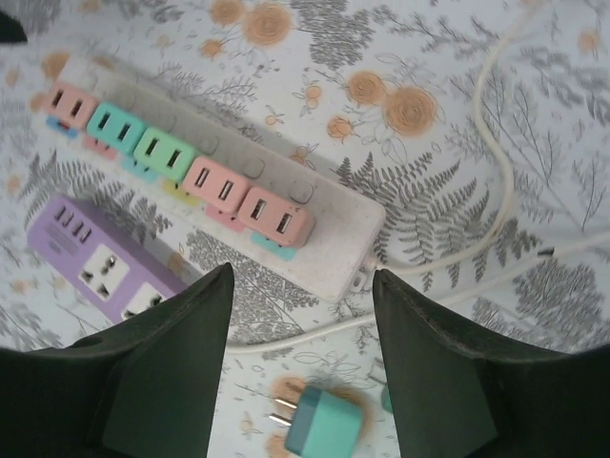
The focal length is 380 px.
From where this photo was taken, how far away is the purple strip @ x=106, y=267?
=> 290 millimetres
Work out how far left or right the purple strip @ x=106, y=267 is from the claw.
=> left 155 millimetres
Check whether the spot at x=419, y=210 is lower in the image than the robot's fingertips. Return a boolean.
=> false
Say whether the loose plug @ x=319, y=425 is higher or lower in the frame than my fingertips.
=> lower
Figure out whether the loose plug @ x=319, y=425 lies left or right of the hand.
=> right
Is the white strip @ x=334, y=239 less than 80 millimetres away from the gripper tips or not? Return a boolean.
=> false
